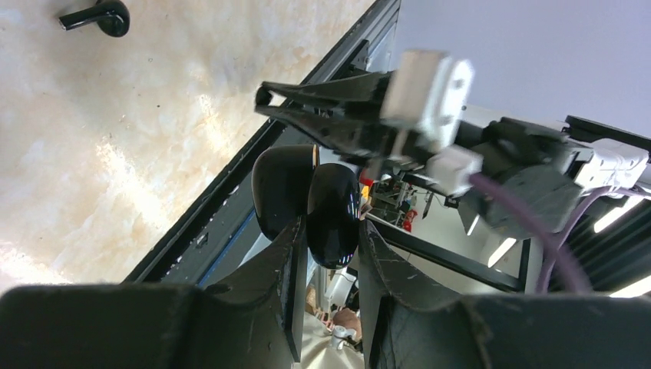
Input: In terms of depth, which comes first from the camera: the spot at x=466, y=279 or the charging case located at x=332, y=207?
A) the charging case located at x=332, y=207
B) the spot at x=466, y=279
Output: A
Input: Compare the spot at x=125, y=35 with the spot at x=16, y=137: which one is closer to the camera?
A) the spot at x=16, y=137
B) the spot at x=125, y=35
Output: A
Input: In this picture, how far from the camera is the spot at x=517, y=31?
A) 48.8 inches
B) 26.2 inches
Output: B
